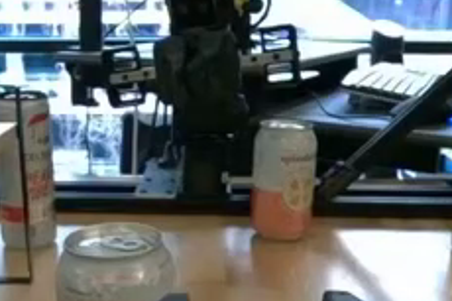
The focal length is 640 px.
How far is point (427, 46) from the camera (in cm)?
348.8
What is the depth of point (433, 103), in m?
0.729
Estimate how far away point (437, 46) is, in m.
3.491
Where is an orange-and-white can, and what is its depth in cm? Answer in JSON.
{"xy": [285, 152], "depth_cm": 65.7}
